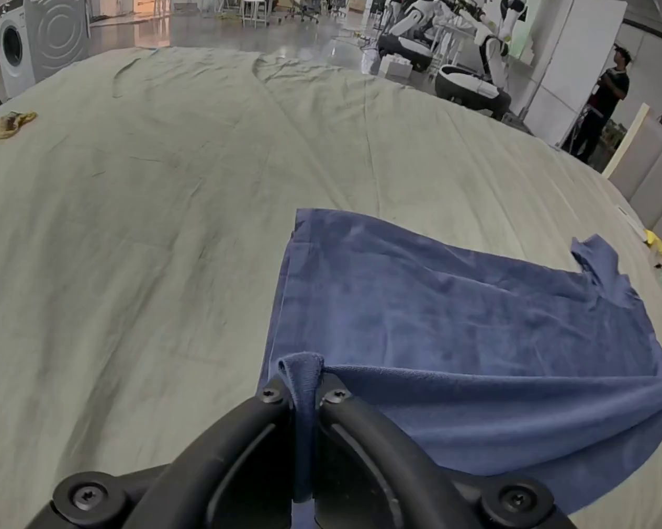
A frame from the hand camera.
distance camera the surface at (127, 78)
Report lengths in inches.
17.5
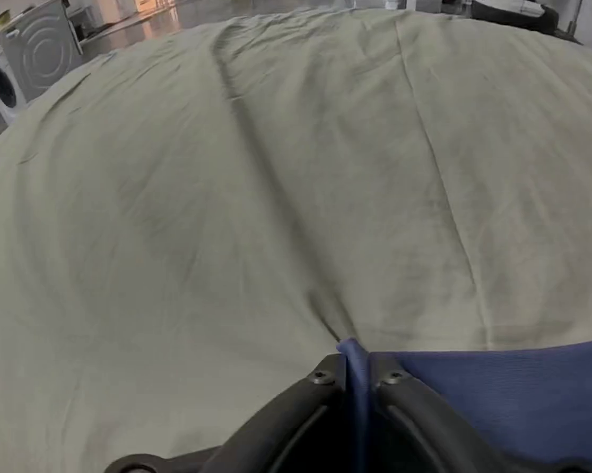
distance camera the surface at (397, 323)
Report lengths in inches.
4.9
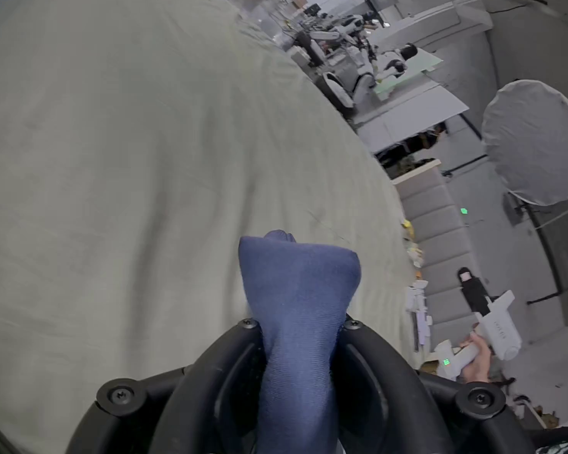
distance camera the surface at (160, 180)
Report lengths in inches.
7.4
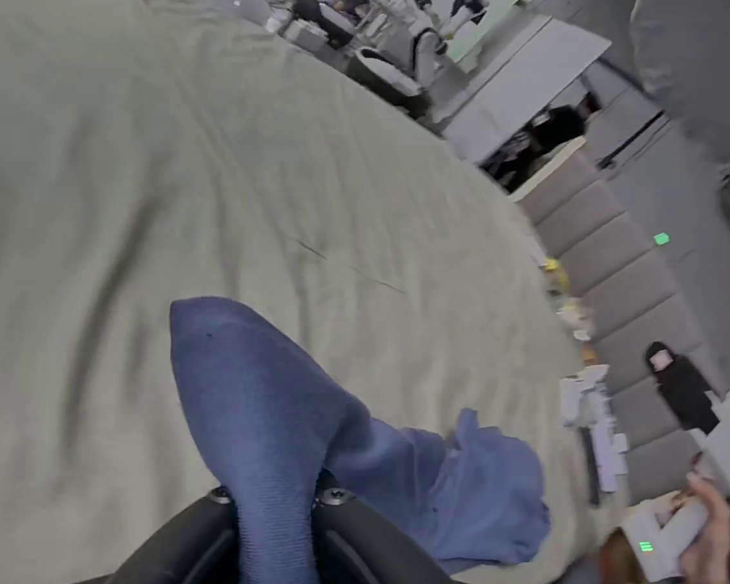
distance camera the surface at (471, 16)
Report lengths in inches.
84.2
